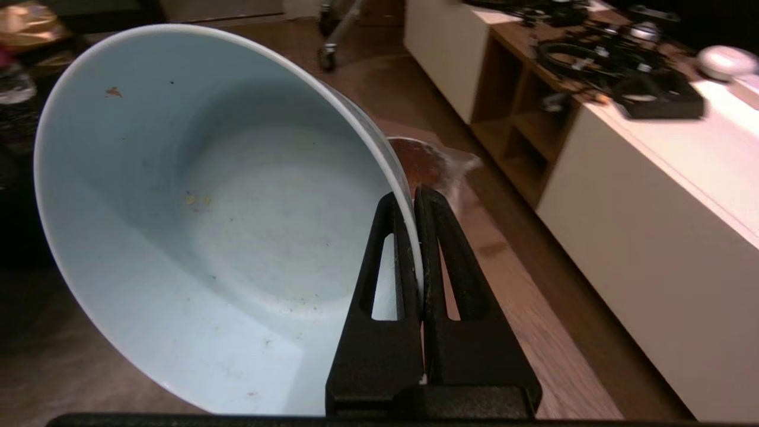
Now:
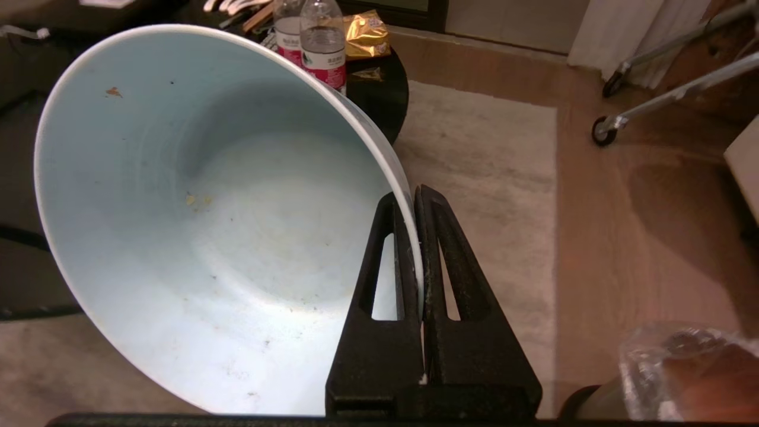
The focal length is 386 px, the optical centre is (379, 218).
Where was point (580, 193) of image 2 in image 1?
hidden
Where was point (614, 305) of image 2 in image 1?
hidden
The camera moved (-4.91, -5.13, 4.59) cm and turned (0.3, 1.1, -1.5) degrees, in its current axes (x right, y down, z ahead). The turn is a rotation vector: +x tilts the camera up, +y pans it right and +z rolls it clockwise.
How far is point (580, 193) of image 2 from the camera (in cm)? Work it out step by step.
Same point in image 1: hidden, so can't triangulate
Depth ≈ 116.1 cm
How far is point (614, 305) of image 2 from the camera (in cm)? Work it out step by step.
Same point in image 1: hidden, so can't triangulate
Depth ≈ 91.5 cm
